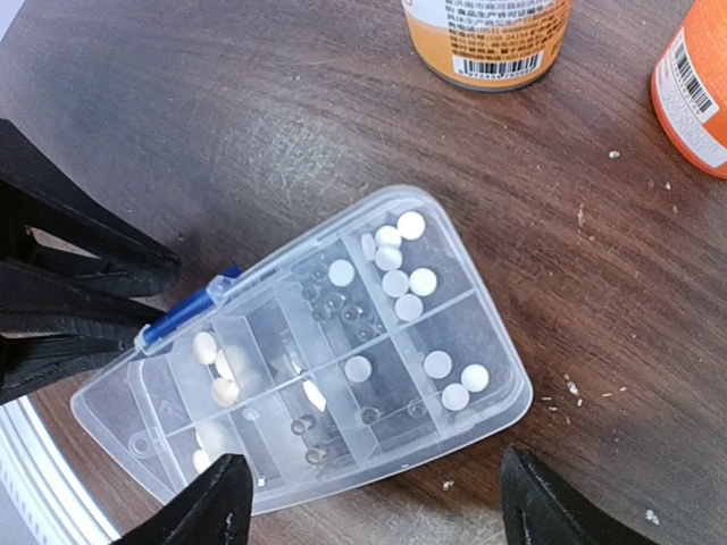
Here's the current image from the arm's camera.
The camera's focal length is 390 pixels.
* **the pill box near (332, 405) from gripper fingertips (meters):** 0.027
